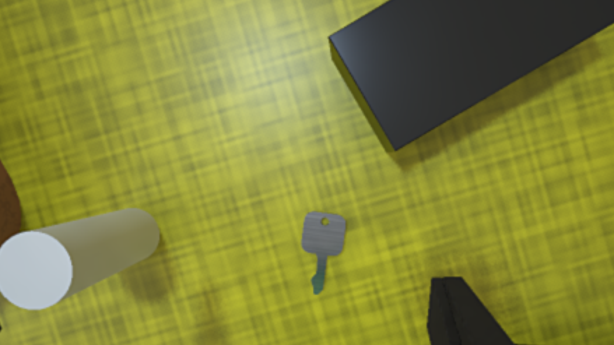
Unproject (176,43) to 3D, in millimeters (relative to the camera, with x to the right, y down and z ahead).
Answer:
(-63, -63, 233)

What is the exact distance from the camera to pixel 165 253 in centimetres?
23.6

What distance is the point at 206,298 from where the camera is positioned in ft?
0.772

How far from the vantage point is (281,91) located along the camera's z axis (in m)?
0.229

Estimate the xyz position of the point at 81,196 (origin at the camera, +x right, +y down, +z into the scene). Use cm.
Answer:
(-11.1, 1.2, 23.9)

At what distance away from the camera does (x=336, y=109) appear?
227mm

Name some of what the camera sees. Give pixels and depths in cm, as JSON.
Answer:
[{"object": "block", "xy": [476, 28], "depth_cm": 17.7}, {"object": "key", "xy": [322, 242], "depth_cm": 22.6}, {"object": "cylinder", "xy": [72, 256], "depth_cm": 16.5}]

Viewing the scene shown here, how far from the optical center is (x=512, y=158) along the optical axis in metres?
0.220

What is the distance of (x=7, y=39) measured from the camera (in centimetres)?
24.0

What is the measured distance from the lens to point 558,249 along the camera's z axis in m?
0.219

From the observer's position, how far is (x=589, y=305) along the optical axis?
219 millimetres
